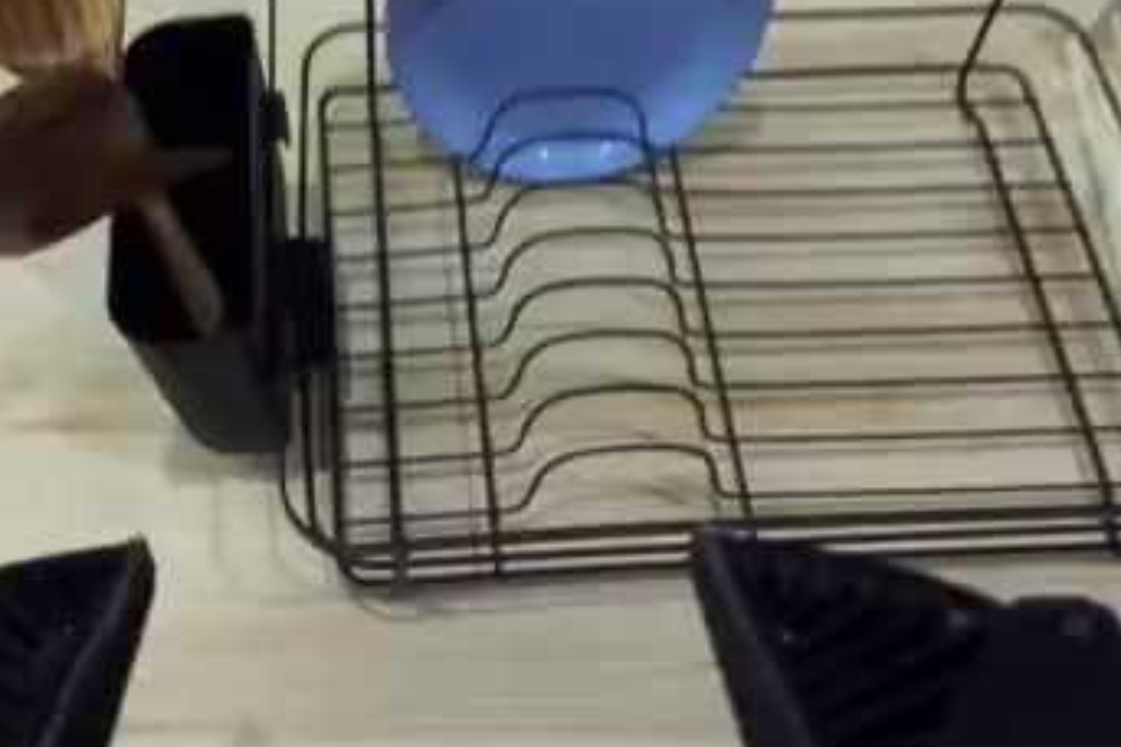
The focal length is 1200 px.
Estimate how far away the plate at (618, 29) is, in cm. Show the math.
Physical span ≈ 17.4 cm
Opposite edges: (388, 29), (765, 29)
Span in pixels = 765 - 388 = 377 px
Distance = focal length × physical span / span in pixels = 1200 × 17.4 / 377 = 55.4 cm
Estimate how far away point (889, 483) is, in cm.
52.5
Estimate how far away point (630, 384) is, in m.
0.546
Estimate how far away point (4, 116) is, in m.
0.316
